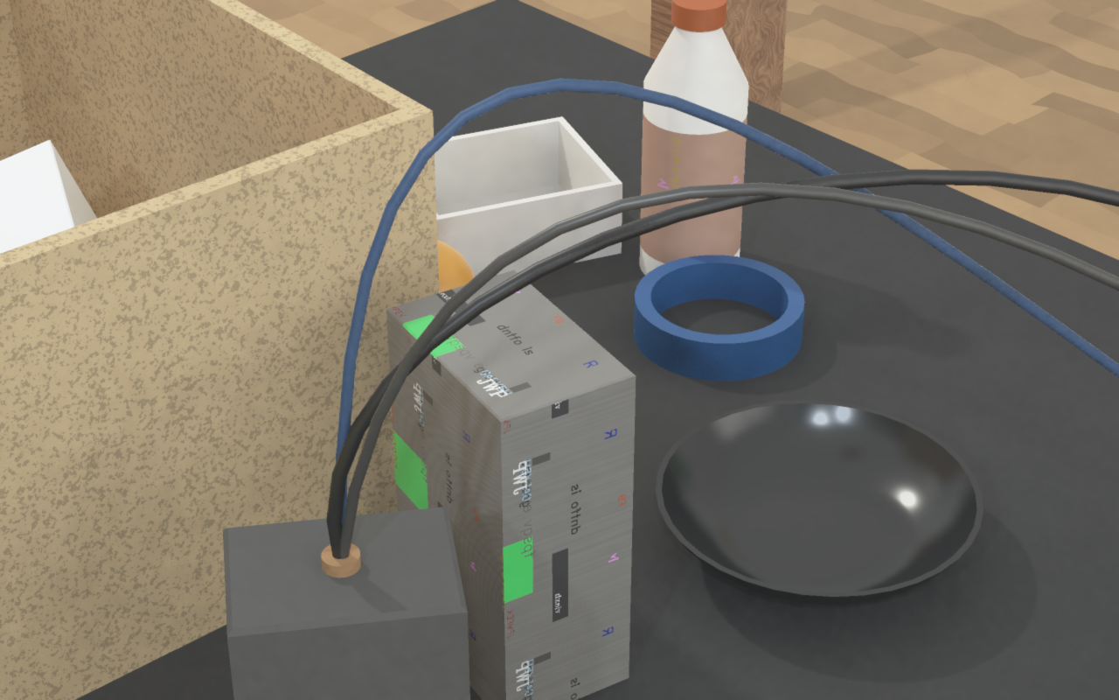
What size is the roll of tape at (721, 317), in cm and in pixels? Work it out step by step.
True size ~ 9.1 cm
Edges: (635, 317), (802, 317)
Size in pixels = 802 - 635 = 167 px
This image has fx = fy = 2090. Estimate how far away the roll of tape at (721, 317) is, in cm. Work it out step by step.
Distance = focal length * true size / size in pixels = 2090 * 9.1 / 167 = 113.9 cm
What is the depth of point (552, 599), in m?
0.87
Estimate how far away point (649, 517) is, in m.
1.02
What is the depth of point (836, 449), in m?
1.05
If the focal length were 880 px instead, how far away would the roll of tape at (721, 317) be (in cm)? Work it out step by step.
Distance = focal length * true size / size in pixels = 880 * 9.1 / 167 = 48.0 cm
